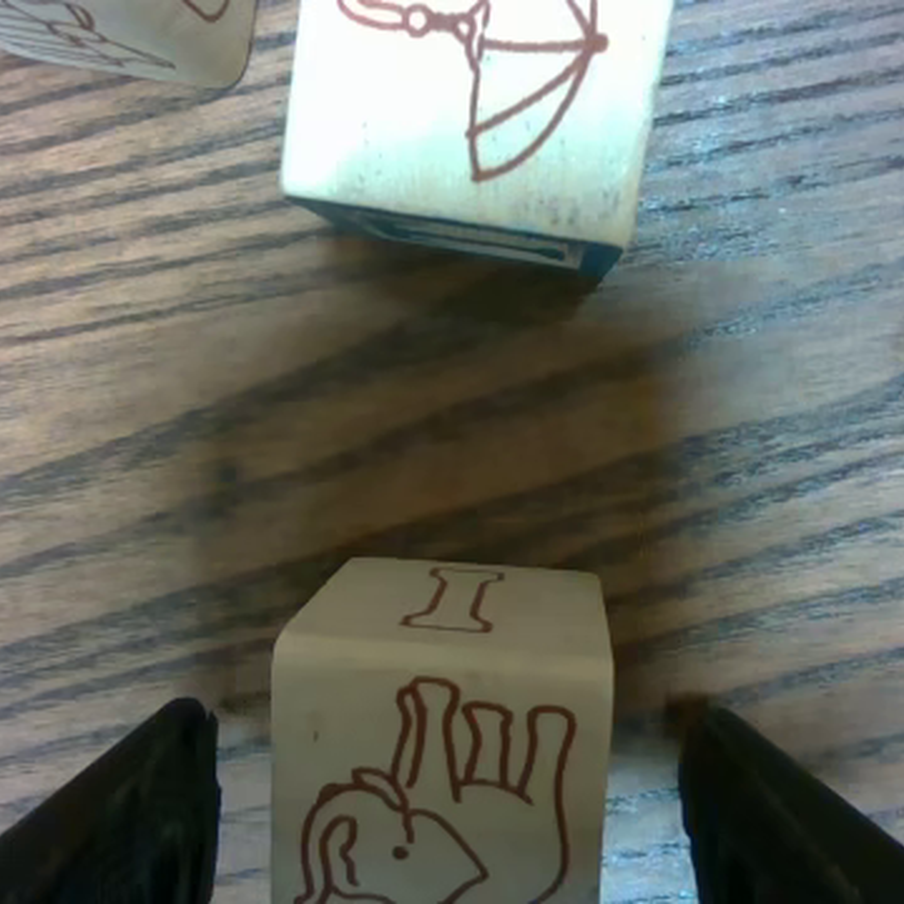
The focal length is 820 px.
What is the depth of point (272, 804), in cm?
7.5
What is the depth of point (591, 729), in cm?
7.2
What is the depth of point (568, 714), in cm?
7.2
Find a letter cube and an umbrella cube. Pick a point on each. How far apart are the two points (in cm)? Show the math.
Letter cube: pixel (440, 674), depth ~ 7.3 cm
Umbrella cube: pixel (468, 104), depth ~ 6.5 cm
Gap in the image plane ~ 4.8 cm
Depth gap = 7.3 - 6.5 = 0.8 cm
Total distance = sqrt(gap in the image plane**2 + depth gap**2) = sqrt(4.8**2 + 0.8**2) = 4.9 cm
